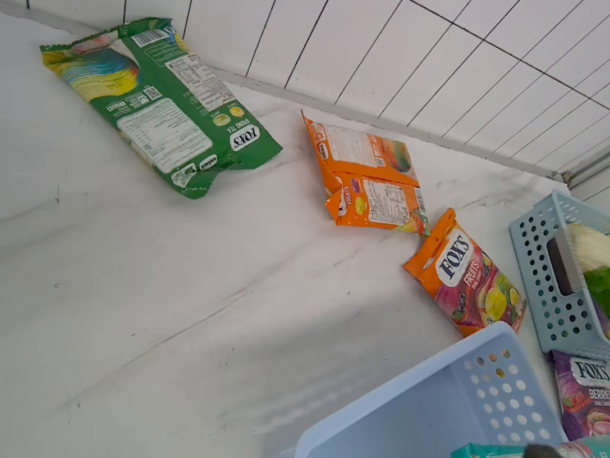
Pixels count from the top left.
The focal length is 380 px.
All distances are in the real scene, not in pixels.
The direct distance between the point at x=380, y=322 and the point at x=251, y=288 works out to 14.6 centimetres.
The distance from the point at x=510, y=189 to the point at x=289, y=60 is 44.2 centimetres.
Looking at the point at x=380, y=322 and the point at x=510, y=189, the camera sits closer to the point at x=380, y=322.
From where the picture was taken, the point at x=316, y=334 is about 34.9 centimetres away.
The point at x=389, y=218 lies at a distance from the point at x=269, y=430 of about 25.3 centimetres.
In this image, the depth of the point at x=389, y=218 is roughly 43.9 centimetres.
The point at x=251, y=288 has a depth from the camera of 33.8 centimetres.
